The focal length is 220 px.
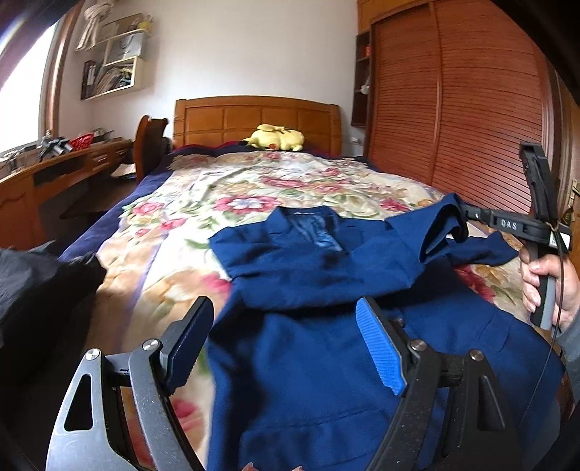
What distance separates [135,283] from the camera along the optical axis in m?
0.305

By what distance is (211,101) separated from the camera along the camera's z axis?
1.455m

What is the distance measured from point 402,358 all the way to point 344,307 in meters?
0.229

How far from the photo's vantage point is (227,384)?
0.166 m

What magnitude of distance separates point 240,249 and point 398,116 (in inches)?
59.12

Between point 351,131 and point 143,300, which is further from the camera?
point 351,131

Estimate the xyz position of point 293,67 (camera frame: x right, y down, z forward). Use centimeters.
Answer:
(7.6, -153.9, 150.3)

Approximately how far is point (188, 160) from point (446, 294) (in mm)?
1449

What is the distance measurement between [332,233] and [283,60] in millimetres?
1845

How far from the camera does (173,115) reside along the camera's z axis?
1.412m

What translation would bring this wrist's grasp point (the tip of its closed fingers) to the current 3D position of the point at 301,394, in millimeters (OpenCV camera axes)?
(15, 105, 43)

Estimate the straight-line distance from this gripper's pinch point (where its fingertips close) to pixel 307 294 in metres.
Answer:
0.153

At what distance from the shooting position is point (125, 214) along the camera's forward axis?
1.797 feet

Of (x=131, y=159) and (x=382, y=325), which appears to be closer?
(x=382, y=325)

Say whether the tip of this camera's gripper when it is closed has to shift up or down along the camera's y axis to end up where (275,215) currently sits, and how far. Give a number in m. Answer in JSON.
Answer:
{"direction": "up", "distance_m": 0.100}

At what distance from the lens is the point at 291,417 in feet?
0.488

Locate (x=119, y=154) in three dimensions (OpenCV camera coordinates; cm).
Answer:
(-124.6, -67.7, 124.0)

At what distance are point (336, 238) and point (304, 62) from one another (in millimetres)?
1893

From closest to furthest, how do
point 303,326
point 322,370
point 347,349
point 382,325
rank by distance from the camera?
1. point 382,325
2. point 322,370
3. point 347,349
4. point 303,326

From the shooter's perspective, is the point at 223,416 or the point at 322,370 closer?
the point at 223,416

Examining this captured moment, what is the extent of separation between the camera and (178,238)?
442 mm

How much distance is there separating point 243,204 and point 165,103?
154.7 centimetres

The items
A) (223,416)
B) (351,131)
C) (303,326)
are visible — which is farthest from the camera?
(351,131)

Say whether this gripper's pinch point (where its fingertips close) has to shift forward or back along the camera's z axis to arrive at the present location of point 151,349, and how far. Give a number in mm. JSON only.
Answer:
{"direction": "back", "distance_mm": 64}

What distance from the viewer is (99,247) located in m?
0.378

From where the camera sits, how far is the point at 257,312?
26.3cm

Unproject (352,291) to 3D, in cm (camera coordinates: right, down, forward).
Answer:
(8.8, 6.2, 28.0)
